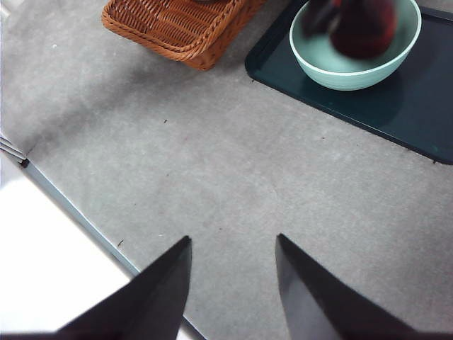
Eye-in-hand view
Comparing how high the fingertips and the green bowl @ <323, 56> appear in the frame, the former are lower.
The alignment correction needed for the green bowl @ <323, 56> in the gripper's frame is 102 mm to the right and 60 mm up.
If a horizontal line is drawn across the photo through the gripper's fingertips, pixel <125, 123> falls above it.
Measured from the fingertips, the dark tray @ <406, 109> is 276 mm away.
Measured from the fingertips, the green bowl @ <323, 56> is 300 mm away.
